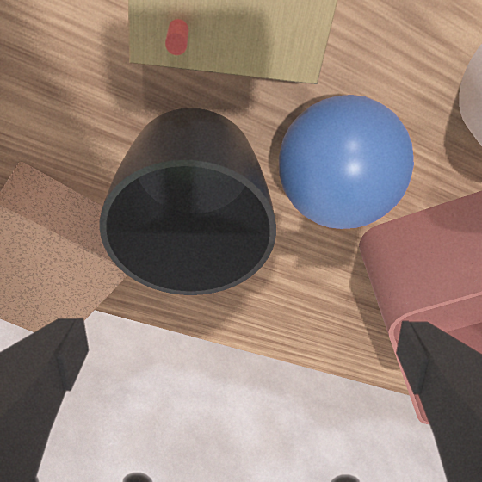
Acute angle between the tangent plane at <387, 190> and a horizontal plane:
23°
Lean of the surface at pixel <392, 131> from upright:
26°
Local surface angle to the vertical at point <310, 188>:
51°
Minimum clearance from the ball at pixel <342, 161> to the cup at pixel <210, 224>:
0.006 meters
